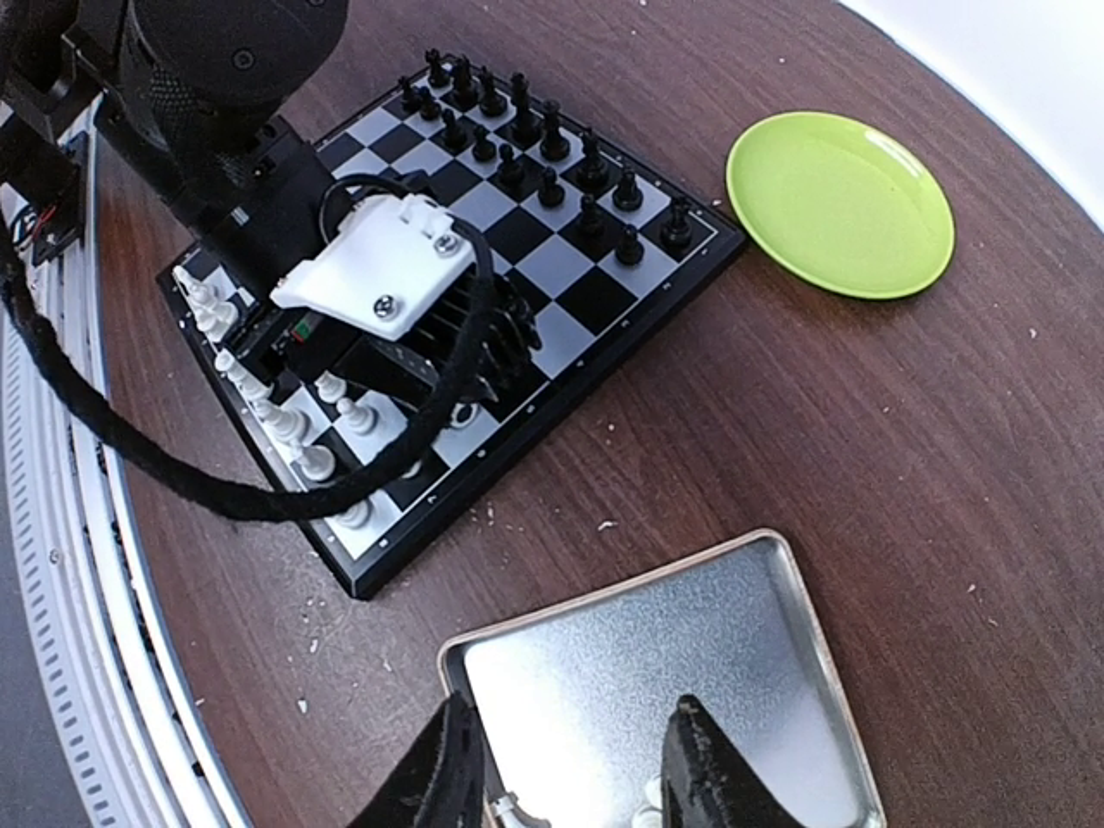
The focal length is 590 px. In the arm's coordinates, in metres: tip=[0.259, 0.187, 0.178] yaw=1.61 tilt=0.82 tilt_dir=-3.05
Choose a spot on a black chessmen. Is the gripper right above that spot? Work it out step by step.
Black chessmen: at (525, 126)
Going straight down, the gripper lands at: (592, 678)
Gap right in the picture: about -0.029 m
Gap up in the picture: about 0.316 m
Picture right, in the arm's axes = (cos(yaw), sin(yaw)) = (cos(1.61), sin(1.61)) = (-0.039, 0.999)
Picture up, in the arm's axes = (-sin(yaw), cos(yaw)) = (-0.999, -0.039)
Move = gap right * picture right + gap up * picture up = -0.029 * (-0.039, 0.999) + 0.316 * (-0.999, -0.039) = (-0.315, -0.041) m
Goal = tip + move = (0.259, 0.187) + (-0.315, -0.041) = (-0.056, 0.146) m
Distance to move = sqrt((-0.315)^2 + (-0.041)^2) = 0.318 m
Lined up (within 0.02 m)? 0.318 >= 0.02, so no
